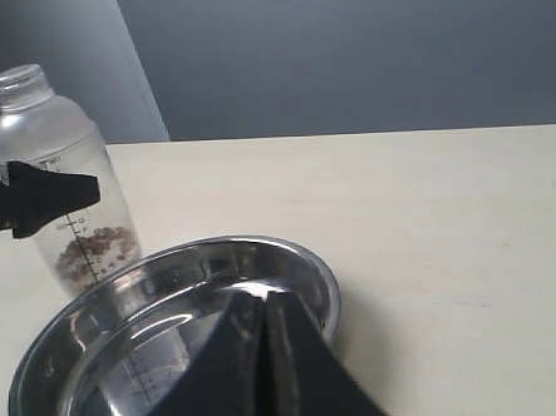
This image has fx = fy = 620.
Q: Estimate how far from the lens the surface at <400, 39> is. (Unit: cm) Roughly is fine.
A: 76 centimetres
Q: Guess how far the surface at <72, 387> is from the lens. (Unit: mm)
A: 358 millimetres
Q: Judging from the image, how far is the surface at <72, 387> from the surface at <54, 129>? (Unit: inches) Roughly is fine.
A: 6 inches
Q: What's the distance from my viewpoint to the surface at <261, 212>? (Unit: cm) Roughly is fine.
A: 54 centimetres
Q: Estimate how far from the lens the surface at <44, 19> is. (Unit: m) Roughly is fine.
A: 1.13 metres
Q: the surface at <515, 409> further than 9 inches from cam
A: yes
